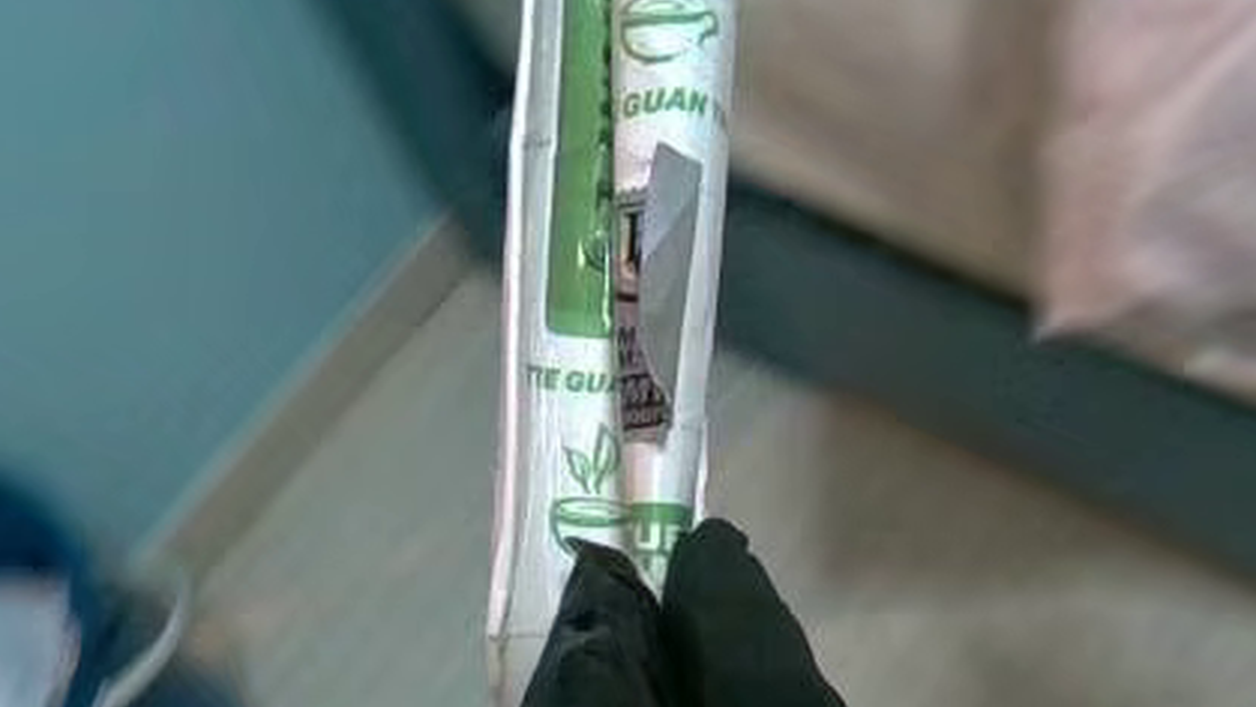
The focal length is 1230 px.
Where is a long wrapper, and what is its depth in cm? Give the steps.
Position in the image: (616, 139)
Opposite edges: (504, 231), (720, 243)
Apparent size = sqrt((720 - 504)^2 + (243 - 231)^2) = 216 px
True size: about 2.4 cm
Distance from the camera = focal length * true size / apparent size = 1230 * 2.4 / 216 = 13.7 cm
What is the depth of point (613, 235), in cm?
12.3
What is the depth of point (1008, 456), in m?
0.778
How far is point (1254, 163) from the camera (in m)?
0.317
